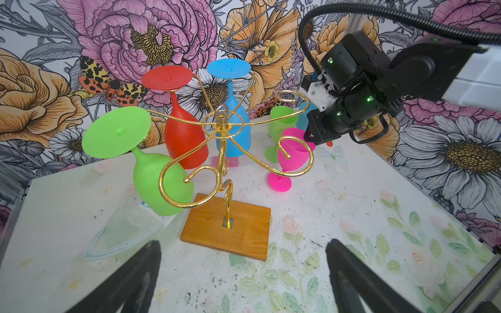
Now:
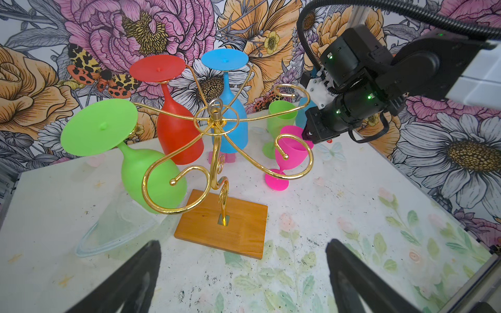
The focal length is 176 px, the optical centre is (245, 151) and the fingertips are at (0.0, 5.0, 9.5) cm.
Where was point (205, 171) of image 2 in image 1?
[215, 170]
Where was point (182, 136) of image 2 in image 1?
[190, 141]
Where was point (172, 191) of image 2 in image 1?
[183, 191]
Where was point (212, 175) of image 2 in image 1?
[220, 176]
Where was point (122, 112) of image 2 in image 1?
[137, 118]
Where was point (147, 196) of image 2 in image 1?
[164, 192]
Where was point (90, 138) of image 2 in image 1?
[108, 142]
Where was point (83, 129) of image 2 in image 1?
[102, 134]
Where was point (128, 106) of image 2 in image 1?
[142, 112]
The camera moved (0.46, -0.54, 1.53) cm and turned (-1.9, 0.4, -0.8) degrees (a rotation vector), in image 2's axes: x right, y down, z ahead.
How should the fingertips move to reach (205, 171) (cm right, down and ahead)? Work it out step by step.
In image 1: (215, 170)
Lens distortion: small
Without the rotation = (215, 170) rotated by (1.9, -0.4, 0.8) degrees = (214, 164)
Parallax in x = 214 - 205 = 9 px, too small to triangulate
Depth by eye: about 15.7 cm
Right of the camera = (x - centre x) * depth / focal length = (205 - 245) * 15.7 / 176 = -3.6 cm
Down from the camera = (y - centre y) * depth / focal length = (171 - 151) * 15.7 / 176 = 1.8 cm
Offset = (right, down, depth) - fingertips = (-3.6, 1.8, 15.7) - (0.0, 5.0, 9.5) = (-3.6, -3.2, 6.2) cm
Would closing now pinch that exact spot? no
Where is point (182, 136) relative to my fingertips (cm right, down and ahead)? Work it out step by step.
In image 1: (190, 141)
Lens distortion: small
Without the rotation = (190, 141) rotated by (1.9, -0.4, 0.8) degrees = (189, 134)
Parallax in x = 189 - 182 = 7 px, too small to triangulate
Depth by eye: about 32.0 cm
Right of the camera: about -11.3 cm
Down from the camera: about -2.6 cm
Offset = (right, down, depth) - fingertips = (-11.3, -2.6, 32.0) - (0.0, 5.0, 9.5) = (-11.3, -7.6, 22.5) cm
Would closing now pinch that exact spot? no
